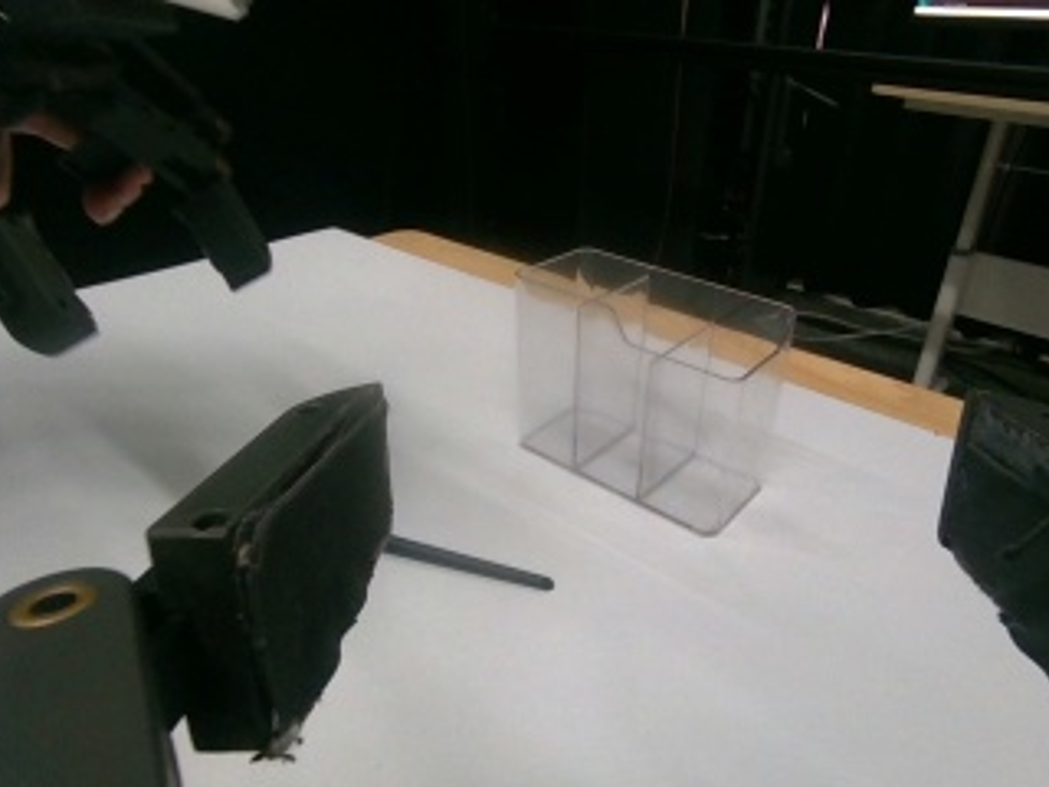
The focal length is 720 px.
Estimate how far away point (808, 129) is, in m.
2.104
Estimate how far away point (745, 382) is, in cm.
30.0
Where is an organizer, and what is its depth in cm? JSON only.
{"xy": [624, 414], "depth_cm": 34.4}
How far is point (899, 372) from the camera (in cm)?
188.8
